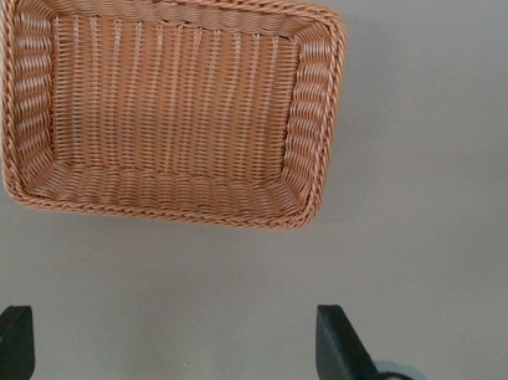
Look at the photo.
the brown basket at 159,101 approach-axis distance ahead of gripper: 389 mm
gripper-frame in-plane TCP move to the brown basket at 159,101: left 43 mm; up 66 mm
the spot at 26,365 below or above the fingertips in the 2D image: below
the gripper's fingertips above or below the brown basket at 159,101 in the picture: below
